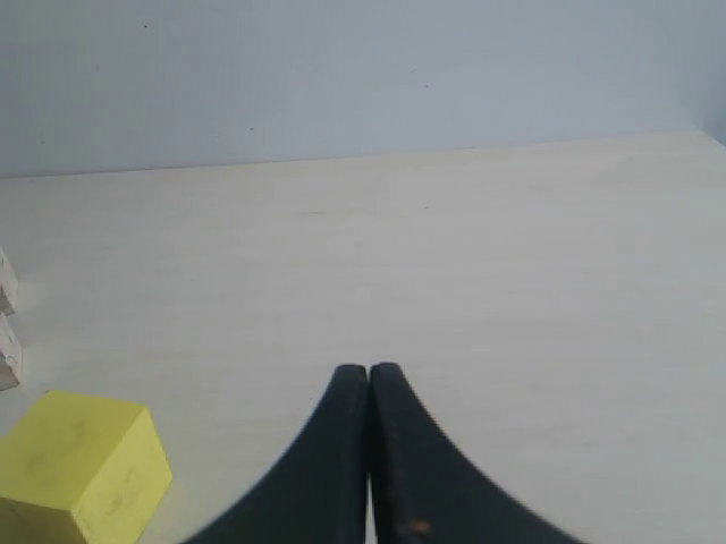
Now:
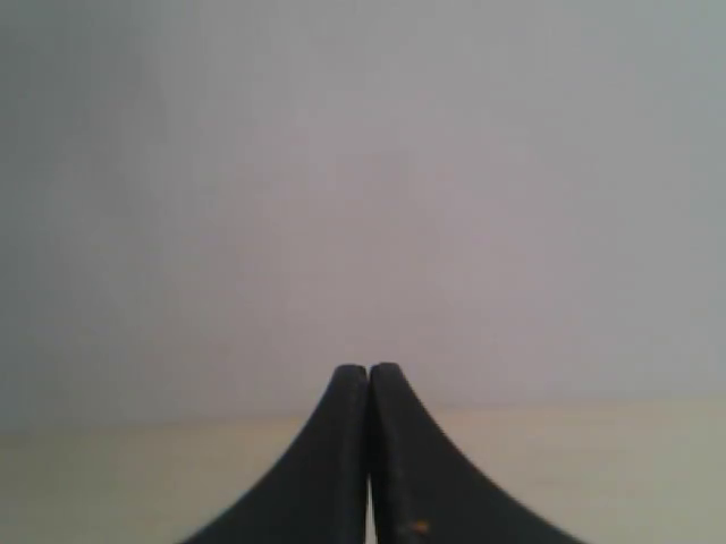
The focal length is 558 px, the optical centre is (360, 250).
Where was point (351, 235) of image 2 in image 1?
out of view
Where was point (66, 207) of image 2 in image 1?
out of view
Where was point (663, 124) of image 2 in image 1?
out of view
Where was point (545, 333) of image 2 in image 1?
[324, 65]
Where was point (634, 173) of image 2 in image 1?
out of view
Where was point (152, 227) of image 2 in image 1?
out of view
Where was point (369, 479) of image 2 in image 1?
on the gripper
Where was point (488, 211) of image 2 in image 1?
out of view
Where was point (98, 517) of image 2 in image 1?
out of view
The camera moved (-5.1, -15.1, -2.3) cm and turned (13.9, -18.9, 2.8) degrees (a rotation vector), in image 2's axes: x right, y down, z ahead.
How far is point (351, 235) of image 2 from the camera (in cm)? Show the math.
Match in image 1: out of view, so can't triangulate
Estimated depth ≈ 65.5 cm
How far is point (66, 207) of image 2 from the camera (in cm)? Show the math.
Match in image 1: out of view, so can't triangulate
Estimated depth ≈ 73.4 cm
